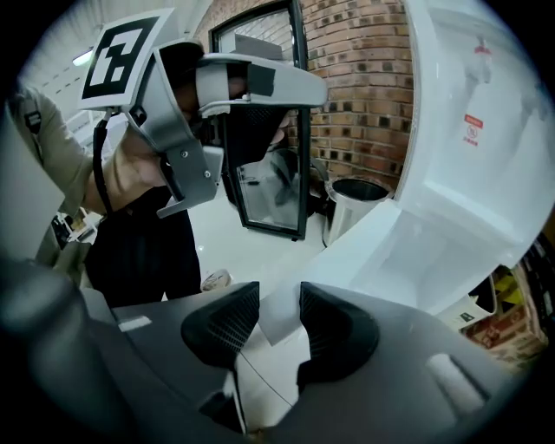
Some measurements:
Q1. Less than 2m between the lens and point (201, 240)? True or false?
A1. True.

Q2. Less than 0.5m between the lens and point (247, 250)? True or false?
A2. False.

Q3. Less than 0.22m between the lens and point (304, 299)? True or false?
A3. True.

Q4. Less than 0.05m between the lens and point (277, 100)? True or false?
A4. False.

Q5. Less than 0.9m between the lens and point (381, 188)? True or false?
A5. True.

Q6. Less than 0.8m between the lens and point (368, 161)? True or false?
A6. True.

